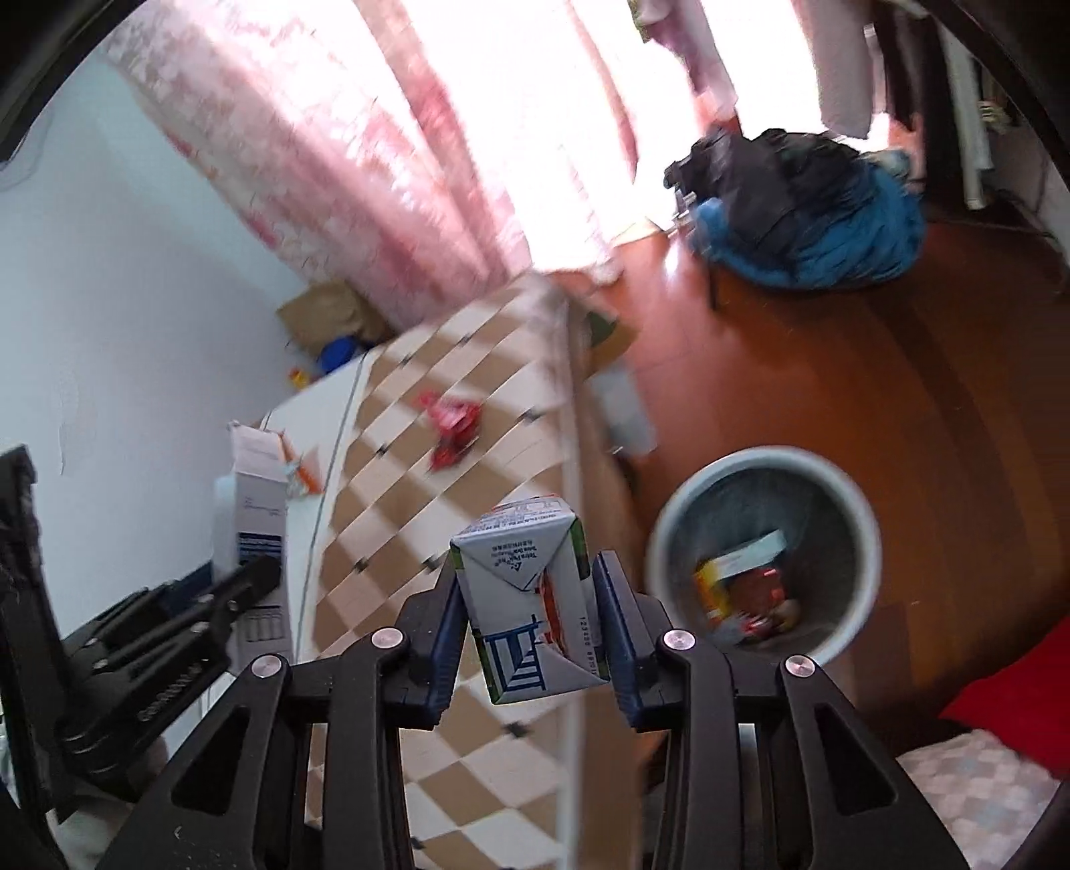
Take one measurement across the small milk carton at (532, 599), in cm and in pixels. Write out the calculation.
True size ≈ 3.1 cm
Edge pixels: (468, 614), (593, 585)
Size in pixels = √((593 - 468)² + (614 - 585)²) = 128 px
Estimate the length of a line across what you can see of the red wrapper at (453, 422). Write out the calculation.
True size ≈ 5.9 cm
Edge pixels: (450, 396), (459, 461)
Size in pixels = √((459 - 450)² + (461 - 396)²) = 66 px
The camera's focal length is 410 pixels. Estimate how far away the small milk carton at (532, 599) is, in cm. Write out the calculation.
Distance = focal length × true size / size in pixels = 410 × 3.1 / 128 = 9.9 cm
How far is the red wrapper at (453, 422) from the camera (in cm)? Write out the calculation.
Distance = focal length × true size / size in pixels = 410 × 5.9 / 66 = 36.7 cm
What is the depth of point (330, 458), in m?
0.45
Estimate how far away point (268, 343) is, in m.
1.07
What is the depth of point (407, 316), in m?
0.95
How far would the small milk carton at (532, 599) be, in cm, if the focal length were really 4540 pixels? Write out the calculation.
Distance = focal length × true size / size in pixels = 4540 × 3.1 / 128 = 110.0 cm
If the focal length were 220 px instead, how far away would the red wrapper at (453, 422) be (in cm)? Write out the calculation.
Distance = focal length × true size / size in pixels = 220 × 5.9 / 66 = 19.7 cm
